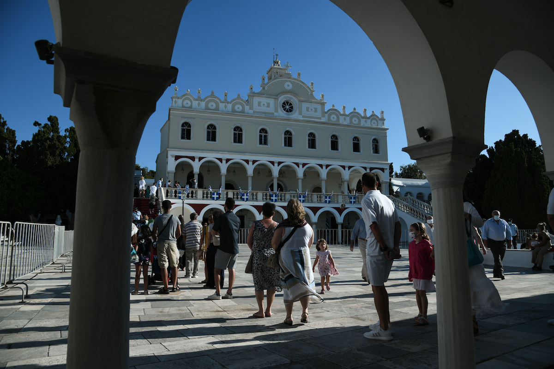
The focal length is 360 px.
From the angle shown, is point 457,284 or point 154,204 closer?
point 457,284

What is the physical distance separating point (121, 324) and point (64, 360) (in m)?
1.61

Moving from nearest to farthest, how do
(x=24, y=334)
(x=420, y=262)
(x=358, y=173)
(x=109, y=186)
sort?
(x=109, y=186) < (x=24, y=334) < (x=420, y=262) < (x=358, y=173)

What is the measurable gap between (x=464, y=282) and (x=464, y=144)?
4.36 feet

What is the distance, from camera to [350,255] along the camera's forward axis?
16734 millimetres

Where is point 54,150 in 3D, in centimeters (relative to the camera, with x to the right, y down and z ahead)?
(-1963, -304, 3194)

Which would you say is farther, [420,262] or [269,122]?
[269,122]

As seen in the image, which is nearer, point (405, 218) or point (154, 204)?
point (154, 204)

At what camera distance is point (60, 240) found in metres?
14.2

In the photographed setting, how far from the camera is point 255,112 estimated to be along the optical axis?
3025 centimetres

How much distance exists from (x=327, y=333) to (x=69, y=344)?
9.44ft

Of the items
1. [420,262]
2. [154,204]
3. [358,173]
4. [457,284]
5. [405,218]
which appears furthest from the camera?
[358,173]

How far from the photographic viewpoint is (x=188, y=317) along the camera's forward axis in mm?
5000

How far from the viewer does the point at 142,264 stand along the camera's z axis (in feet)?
23.1

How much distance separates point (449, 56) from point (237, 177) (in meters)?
28.1

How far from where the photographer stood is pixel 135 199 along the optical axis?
2056 centimetres

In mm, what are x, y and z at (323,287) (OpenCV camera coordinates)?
(915, 2014, 7059)

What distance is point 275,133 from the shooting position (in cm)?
3048

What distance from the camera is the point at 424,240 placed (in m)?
4.94

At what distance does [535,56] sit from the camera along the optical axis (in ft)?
15.0

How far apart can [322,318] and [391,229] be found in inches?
64.1

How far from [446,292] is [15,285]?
6500 millimetres

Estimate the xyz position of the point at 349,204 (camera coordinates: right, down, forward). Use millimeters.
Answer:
(6151, 1710, 30781)
